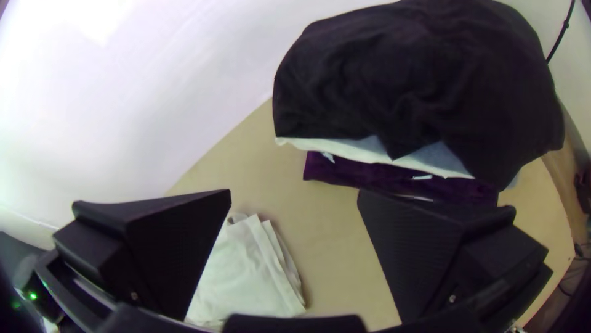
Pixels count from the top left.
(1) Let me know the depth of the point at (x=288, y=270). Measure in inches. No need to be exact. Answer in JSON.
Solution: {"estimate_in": 12}
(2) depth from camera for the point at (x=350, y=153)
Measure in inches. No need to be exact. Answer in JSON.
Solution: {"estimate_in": 9}
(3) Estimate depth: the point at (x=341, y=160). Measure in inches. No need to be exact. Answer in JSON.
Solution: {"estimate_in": 12}
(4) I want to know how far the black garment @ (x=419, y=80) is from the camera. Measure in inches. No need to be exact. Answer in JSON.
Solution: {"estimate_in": 6}
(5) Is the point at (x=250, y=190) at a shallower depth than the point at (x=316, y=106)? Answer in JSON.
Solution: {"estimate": false}
